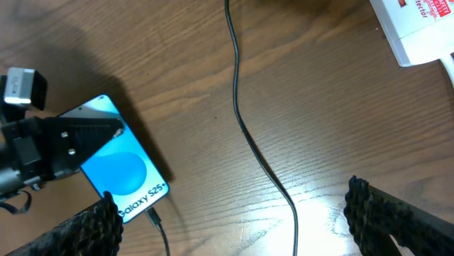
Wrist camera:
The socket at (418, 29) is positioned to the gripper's right.
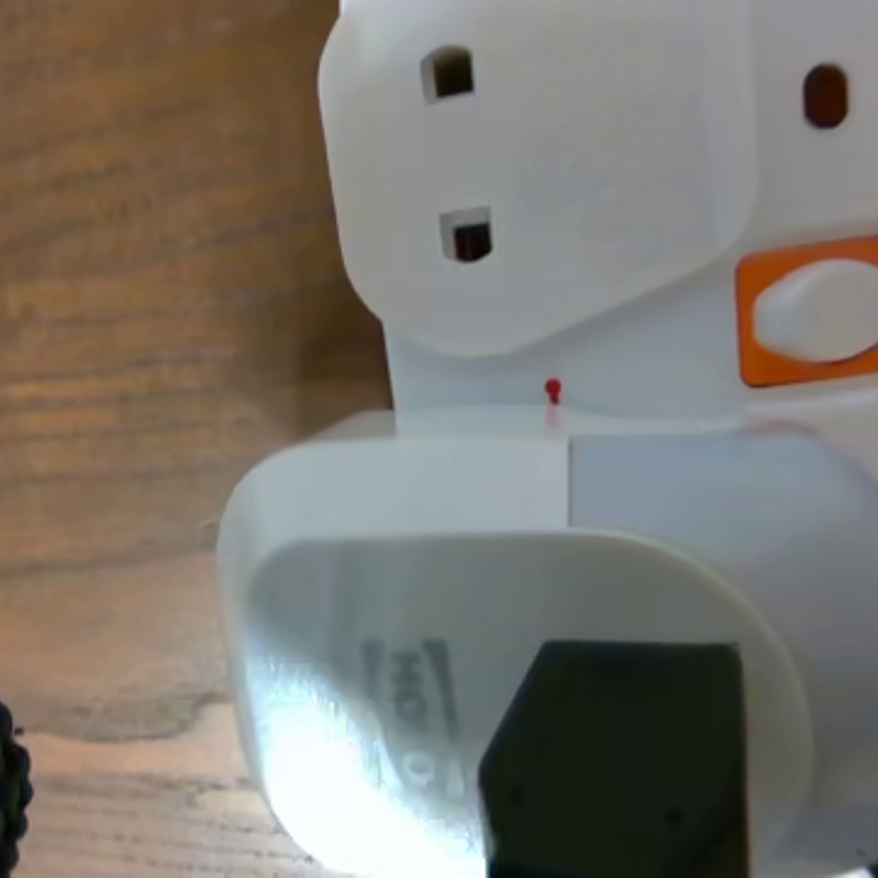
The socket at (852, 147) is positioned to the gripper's right.
